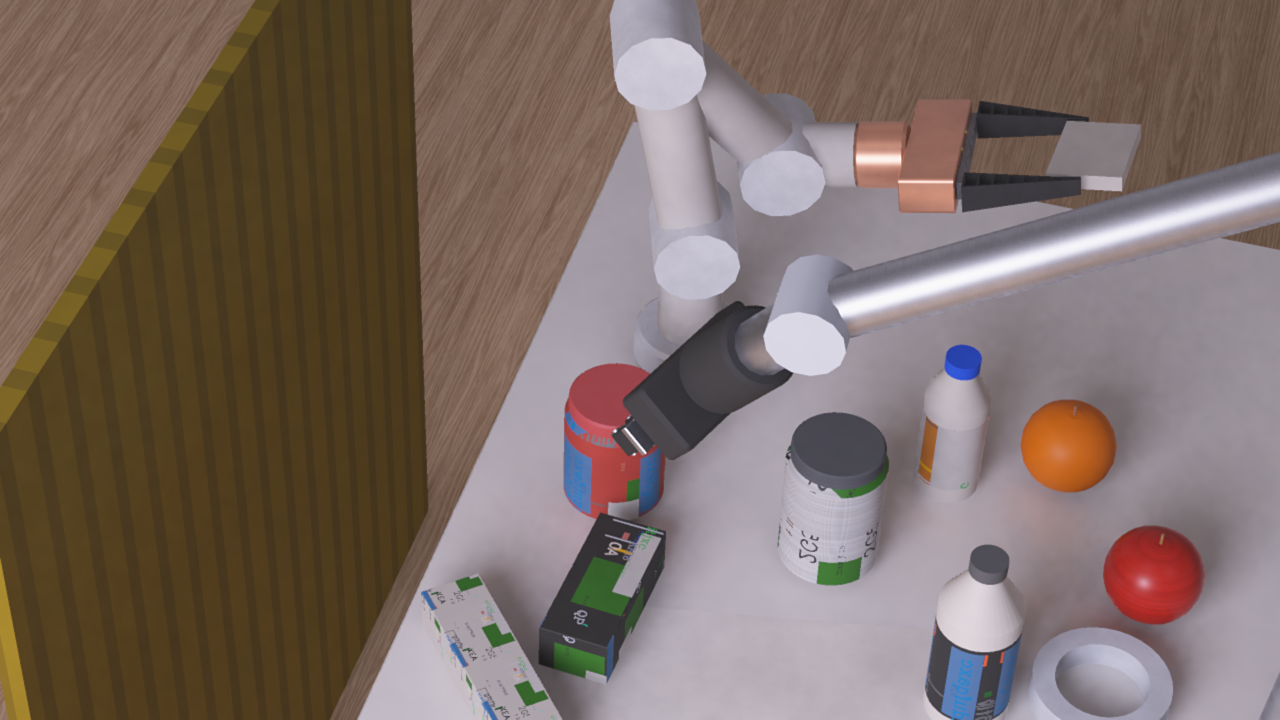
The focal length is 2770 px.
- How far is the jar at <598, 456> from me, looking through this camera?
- ~2.30 m
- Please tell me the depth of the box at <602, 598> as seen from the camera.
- ~2.23 m
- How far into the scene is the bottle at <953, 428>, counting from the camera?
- ~2.32 m
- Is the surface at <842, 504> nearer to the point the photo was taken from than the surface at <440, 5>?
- Yep
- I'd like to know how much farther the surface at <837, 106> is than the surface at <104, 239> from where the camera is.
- ~1.69 m
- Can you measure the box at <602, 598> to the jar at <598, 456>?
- ~0.13 m
